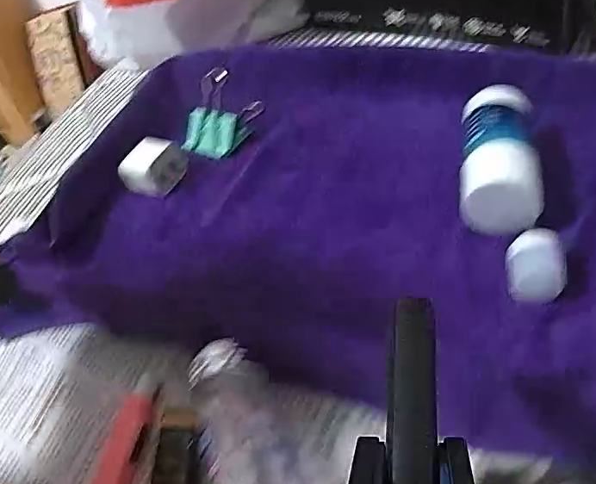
Compute the depth of the black bar at pixel x=411, y=423 in camera coordinates. Answer in centimetres. Roughly is fine. Don't use digits.
=> ten centimetres
Check which of pixel x=96, y=186 and pixel x=368, y=183 is farther from the camera.
=> pixel x=96, y=186
pixel x=316, y=404 or pixel x=19, y=336 nearer to camera
=> pixel x=316, y=404
Distance, the black bar at pixel x=411, y=423 to pixel x=487, y=371 in centimetres? Roughly is fine. Don't use digits.
=> seven centimetres
Tell me the distance between the camera and pixel x=174, y=399. Answer in centimetres. Roughly is fine. Don't use digits.
=> twenty-four centimetres
Pixel x=487, y=371 is less than 7 centimetres from camera, true? Yes or no?
=> no
Work out how far pixel x=360, y=201 is from the camera's viewpoint. Answer in centimetres. Roughly is fine. Don't use digits.
=> twenty-eight centimetres
